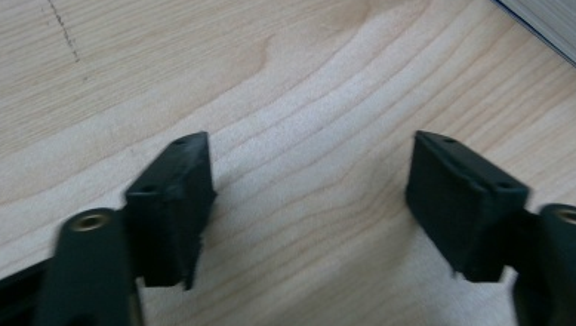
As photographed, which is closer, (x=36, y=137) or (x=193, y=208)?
(x=193, y=208)

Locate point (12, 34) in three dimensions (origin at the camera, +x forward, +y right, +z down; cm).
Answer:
(14.0, -12.0, -5.6)

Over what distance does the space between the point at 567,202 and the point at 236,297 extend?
0.403ft

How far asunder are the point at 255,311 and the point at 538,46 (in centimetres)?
16.4

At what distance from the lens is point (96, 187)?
0.114m

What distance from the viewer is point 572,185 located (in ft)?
0.388

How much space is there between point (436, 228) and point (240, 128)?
76 mm

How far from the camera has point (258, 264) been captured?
105 millimetres

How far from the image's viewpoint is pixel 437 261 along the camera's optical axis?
10.6 cm

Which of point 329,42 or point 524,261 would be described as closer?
point 524,261

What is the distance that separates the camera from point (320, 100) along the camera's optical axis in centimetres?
13.0

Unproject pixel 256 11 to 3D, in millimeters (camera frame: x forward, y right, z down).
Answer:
(148, -14, -70)

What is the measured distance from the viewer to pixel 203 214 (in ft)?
0.295

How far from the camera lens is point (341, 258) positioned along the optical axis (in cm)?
10.6

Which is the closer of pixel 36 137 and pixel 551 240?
pixel 551 240

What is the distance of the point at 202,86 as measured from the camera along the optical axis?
131 mm

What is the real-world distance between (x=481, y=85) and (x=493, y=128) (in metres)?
0.021

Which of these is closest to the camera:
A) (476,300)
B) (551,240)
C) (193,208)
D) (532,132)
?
(551,240)

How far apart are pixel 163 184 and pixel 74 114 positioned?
8.2cm

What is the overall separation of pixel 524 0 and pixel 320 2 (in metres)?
0.097

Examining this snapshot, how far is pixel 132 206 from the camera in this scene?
0.068m

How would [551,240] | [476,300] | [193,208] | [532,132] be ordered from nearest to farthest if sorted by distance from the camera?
[551,240] < [193,208] < [476,300] < [532,132]

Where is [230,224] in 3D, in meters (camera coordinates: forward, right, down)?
(0.110, -0.020, 0.021)
